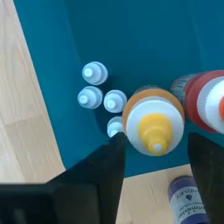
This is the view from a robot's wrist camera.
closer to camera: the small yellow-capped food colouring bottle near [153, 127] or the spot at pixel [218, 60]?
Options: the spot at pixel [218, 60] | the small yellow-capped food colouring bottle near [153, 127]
the small yellow-capped food colouring bottle near [153, 127]
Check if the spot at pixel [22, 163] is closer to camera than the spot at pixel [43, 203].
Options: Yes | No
No
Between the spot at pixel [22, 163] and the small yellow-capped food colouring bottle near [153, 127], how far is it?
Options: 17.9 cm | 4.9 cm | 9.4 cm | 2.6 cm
17.9 cm
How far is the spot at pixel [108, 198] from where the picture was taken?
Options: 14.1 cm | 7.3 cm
7.3 cm
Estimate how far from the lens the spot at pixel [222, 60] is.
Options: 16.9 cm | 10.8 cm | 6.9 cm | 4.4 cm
16.9 cm
